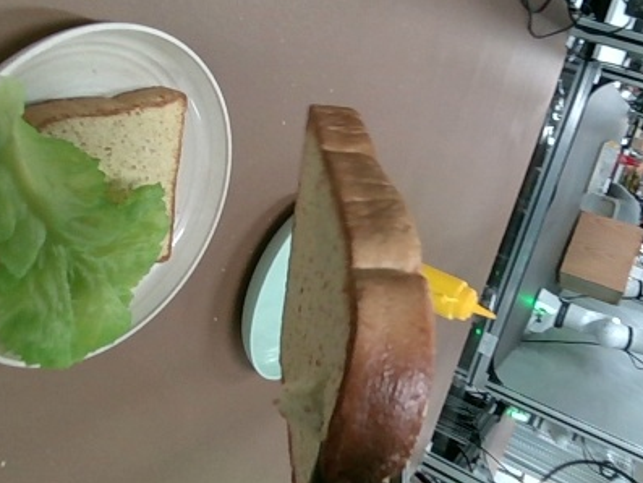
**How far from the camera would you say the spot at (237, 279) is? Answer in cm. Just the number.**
56.9

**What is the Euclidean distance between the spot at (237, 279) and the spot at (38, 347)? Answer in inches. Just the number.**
9.6

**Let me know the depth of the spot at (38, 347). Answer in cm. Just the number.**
33.7

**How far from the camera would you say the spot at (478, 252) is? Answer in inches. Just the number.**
54.5

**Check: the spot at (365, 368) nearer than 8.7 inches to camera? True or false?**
True

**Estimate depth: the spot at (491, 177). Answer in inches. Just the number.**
49.0

